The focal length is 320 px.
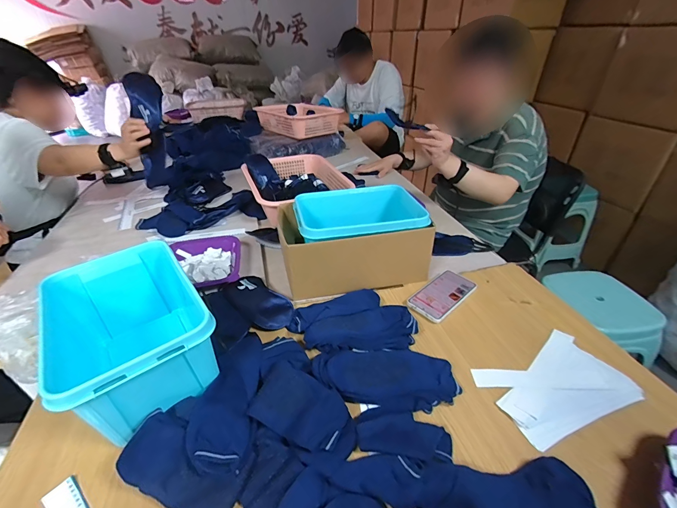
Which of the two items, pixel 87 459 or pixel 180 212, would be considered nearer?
pixel 87 459

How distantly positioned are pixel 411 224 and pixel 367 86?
5.713ft

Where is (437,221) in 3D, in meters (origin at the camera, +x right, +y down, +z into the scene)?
(0.314, -0.104, 1.027)

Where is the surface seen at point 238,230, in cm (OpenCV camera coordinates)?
(-28.9, -6.7, 92.0)

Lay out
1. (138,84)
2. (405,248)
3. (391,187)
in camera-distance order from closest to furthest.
(405,248)
(391,187)
(138,84)

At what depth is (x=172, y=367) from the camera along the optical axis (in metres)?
0.438

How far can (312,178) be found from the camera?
1174 millimetres

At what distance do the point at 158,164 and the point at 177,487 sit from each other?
33.92 inches

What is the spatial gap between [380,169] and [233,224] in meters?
0.670

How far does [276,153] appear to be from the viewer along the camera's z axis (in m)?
1.325

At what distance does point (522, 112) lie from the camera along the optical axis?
104.5cm

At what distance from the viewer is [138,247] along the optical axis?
0.578 metres

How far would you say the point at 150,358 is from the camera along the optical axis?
15.34 inches

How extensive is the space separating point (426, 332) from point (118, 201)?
1084 millimetres

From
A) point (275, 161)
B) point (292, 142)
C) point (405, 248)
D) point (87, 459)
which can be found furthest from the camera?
point (292, 142)

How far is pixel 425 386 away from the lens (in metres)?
0.500

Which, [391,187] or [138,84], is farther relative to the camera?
[138,84]

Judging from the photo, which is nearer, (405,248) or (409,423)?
(409,423)

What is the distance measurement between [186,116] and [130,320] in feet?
6.119

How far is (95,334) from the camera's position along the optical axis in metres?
0.579

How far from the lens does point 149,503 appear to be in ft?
1.311

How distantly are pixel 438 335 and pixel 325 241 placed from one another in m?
0.288

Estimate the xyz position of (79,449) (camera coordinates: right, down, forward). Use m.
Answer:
(-0.363, 0.274, 0.444)
